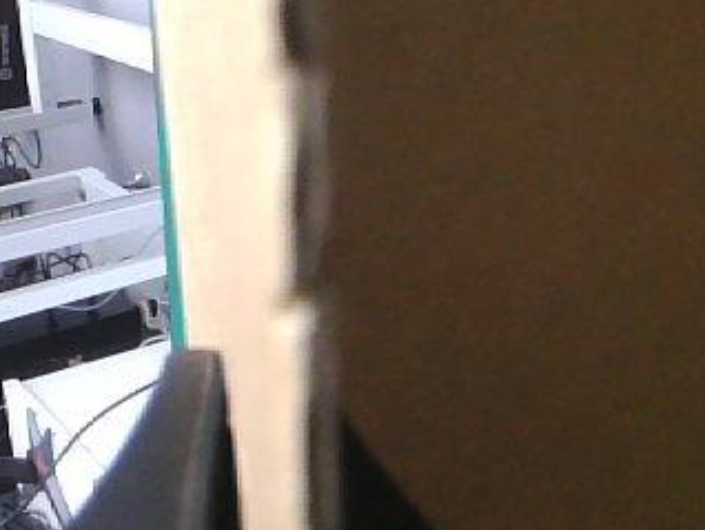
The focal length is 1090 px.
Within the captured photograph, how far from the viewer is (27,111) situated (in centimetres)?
311.4

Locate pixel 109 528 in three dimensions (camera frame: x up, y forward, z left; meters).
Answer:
(-0.019, 0.083, 0.018)

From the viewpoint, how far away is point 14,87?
10.770 feet

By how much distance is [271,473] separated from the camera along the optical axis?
0.308 feet

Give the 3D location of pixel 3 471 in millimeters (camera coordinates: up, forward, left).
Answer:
(-326, 1737, 551)

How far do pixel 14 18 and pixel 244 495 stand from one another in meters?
3.318

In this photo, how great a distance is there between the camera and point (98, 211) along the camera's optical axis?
6.905ft

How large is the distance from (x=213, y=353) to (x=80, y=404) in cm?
171.3

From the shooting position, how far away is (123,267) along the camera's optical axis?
7.083 feet

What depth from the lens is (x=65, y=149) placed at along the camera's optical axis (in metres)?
3.205

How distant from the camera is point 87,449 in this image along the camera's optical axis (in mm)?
1621

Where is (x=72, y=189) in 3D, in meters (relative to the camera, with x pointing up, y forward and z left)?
(0.199, 2.882, 0.751)

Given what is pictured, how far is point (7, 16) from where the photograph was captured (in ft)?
10.490

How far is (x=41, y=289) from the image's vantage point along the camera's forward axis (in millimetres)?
2066
